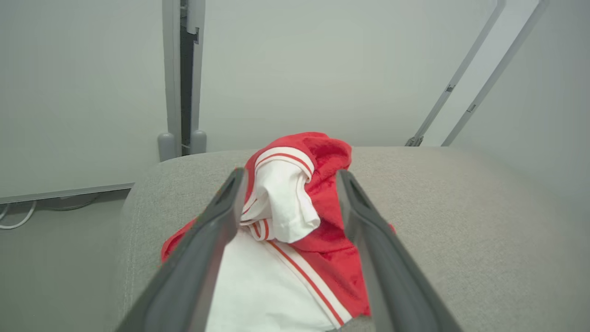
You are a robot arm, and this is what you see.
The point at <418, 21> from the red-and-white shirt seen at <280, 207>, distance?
Approx. 33.3 in.
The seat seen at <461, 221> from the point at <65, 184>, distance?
Approx. 34.8 in.
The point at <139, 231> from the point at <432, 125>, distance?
Approx. 49.2 in.
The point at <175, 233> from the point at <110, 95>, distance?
Approx. 16.7 in.
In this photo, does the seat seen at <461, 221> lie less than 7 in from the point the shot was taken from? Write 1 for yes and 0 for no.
0
